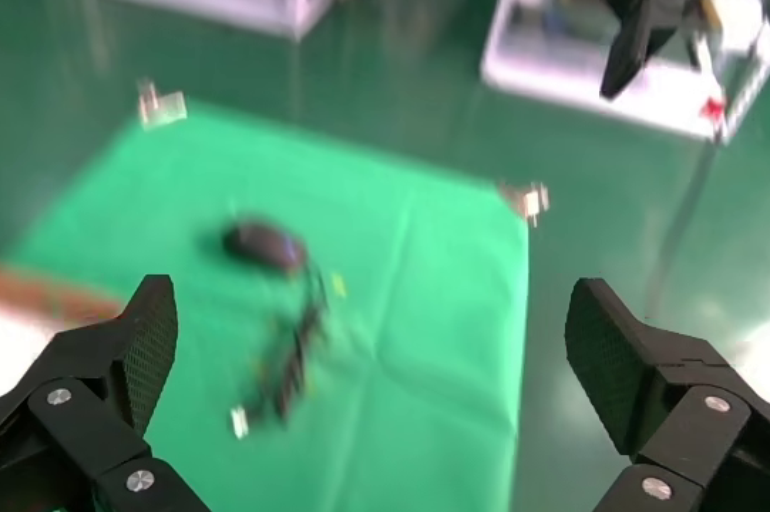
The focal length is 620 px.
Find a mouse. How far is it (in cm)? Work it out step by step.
Location: (259, 242)
Edge pixels: (226, 231), (307, 258)
Size in the image = √((307 - 226)² + (258 - 231)²) = 85 px
Actual size ≈ 9.6 cm
Distance from the camera = focal length · actual size / size in the image = 620 · 9.6 / 85 = 70.0 cm
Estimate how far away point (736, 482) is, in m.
0.102
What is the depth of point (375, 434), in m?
0.567
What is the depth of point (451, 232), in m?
0.757
